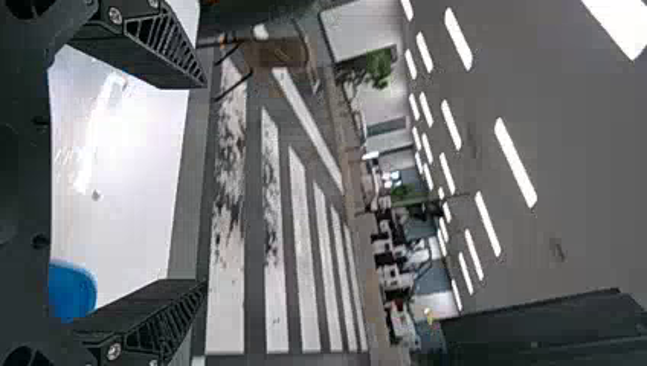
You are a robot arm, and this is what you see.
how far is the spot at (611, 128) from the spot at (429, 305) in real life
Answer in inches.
210.3 in

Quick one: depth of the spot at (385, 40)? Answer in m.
7.530 m

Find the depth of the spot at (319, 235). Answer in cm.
437.7 cm

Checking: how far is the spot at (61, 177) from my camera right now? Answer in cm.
37.5 cm

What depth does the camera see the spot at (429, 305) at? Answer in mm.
6847 mm

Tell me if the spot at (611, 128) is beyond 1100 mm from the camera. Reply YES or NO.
YES

